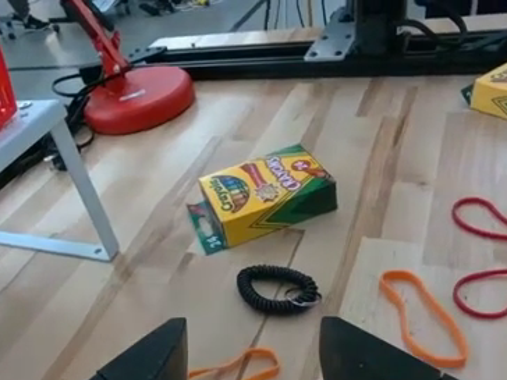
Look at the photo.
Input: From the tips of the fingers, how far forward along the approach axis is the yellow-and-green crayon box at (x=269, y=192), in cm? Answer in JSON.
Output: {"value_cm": 25.9}
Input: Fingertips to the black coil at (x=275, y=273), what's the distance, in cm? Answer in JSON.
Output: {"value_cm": 21.7}
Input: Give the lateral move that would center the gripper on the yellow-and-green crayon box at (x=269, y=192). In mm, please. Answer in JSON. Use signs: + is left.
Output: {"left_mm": -32}
